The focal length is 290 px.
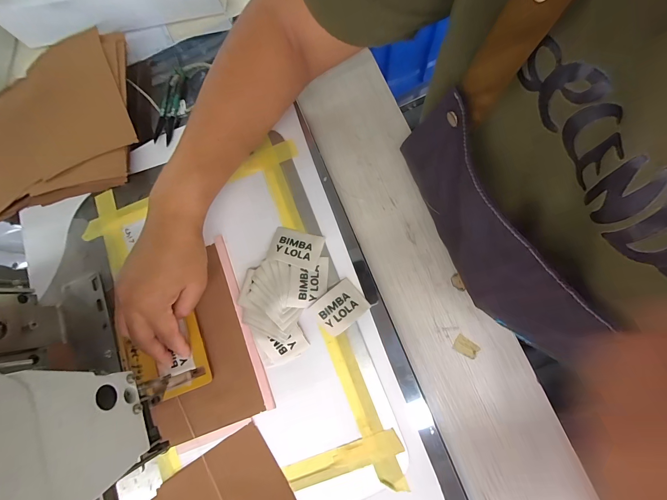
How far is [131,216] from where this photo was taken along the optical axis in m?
0.355

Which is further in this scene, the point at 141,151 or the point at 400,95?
the point at 400,95

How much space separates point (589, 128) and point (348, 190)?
22.5 centimetres

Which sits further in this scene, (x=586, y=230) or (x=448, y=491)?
(x=448, y=491)

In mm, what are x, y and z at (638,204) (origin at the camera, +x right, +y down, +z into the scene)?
(158, -24, 149)

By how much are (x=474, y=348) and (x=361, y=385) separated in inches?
5.00

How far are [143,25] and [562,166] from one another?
547 millimetres

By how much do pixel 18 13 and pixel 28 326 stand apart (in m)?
0.412

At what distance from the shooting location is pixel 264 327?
29.3 cm

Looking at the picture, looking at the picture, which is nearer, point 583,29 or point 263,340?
point 583,29

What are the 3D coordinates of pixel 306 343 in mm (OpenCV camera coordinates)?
(-29, 99, 304)

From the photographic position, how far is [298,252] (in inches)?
12.38

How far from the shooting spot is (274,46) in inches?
10.56

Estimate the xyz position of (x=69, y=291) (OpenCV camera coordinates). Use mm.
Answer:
(-302, 47, 328)

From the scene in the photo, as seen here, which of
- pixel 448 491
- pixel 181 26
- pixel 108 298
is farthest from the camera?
pixel 181 26

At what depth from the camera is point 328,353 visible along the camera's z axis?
30.4 cm

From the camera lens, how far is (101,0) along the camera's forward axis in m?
0.380

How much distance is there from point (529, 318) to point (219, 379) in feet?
0.989

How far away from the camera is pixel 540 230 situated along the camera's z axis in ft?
0.673

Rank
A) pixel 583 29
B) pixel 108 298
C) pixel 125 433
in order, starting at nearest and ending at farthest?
1. pixel 583 29
2. pixel 125 433
3. pixel 108 298

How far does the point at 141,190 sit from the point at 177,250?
15.2 centimetres

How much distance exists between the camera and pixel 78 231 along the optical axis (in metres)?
0.365

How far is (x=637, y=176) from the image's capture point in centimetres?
14.4
